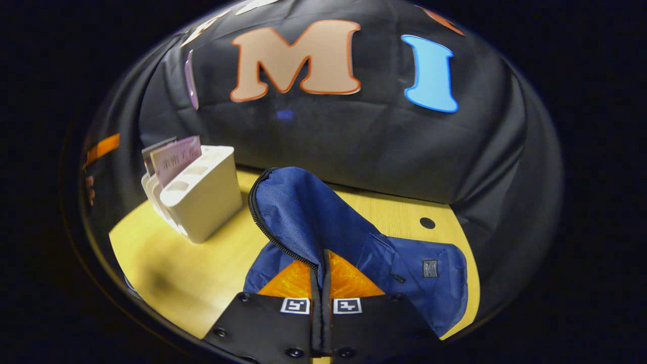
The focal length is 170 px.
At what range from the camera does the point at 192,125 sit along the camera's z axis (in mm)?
504

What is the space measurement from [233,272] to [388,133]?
546 mm

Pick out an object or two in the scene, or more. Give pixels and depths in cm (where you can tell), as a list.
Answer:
- desk (202, 268): 22.1 cm
- blue schoolbag (323, 222)

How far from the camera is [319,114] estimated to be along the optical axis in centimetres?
42.3

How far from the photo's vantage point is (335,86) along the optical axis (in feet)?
1.206

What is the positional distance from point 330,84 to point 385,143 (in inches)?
10.01

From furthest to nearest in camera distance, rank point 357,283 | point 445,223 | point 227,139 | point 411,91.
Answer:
point 227,139, point 445,223, point 411,91, point 357,283

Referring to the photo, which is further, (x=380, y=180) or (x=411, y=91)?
(x=380, y=180)

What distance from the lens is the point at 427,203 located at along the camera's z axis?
1.712 ft

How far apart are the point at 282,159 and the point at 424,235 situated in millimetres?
545

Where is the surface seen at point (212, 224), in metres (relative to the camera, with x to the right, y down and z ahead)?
(-0.270, 0.105, 0.318)

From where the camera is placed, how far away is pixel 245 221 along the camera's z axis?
1.241 feet

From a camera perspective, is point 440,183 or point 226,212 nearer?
point 226,212

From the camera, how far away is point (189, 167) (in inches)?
13.28

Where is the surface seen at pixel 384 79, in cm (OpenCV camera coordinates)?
(17.3, -34.0, 33.3)

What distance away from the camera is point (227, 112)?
457 mm

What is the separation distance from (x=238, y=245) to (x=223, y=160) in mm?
232

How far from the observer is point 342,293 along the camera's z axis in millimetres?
75
